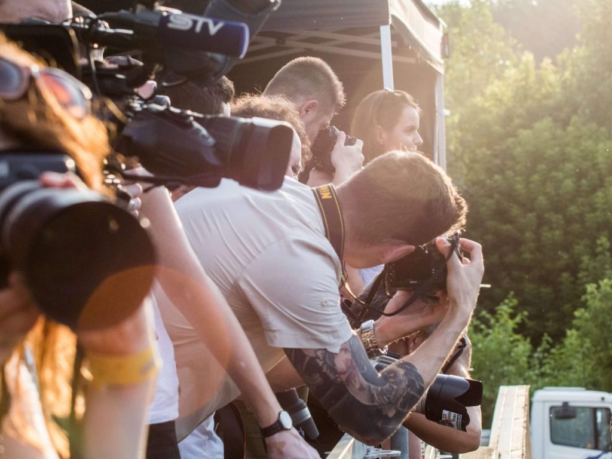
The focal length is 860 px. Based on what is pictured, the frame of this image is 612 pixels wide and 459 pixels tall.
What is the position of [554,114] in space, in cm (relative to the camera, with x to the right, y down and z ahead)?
(675, -313, 2331)

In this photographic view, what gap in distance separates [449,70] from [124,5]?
91.6 ft

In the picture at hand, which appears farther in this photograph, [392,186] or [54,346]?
[392,186]

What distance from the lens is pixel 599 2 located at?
23.2 m

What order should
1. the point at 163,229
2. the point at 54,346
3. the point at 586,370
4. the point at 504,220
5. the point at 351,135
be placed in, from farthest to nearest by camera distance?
the point at 504,220, the point at 586,370, the point at 351,135, the point at 163,229, the point at 54,346

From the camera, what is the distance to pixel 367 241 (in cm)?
237

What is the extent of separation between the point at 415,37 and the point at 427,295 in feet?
12.4

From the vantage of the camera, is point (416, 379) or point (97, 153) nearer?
point (97, 153)

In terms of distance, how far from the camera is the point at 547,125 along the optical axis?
22188mm

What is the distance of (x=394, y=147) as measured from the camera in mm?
4254

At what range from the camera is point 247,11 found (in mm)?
1574

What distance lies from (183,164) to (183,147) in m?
0.03

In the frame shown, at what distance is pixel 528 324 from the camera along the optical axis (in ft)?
63.7

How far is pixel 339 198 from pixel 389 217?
0.15m

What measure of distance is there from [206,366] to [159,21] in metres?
1.12

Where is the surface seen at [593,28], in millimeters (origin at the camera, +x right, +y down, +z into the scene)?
(7749, -5427, 23141)

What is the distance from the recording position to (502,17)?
177 ft

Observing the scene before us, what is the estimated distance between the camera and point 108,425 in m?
1.21

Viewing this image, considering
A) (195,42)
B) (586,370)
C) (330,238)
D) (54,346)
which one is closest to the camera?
(54,346)

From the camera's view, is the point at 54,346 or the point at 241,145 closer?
the point at 54,346

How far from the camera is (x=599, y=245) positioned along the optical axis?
19781 millimetres

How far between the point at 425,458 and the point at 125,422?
9.35 ft

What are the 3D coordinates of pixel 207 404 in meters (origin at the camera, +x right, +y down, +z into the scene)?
(-0.27, 0.47, 2.30)
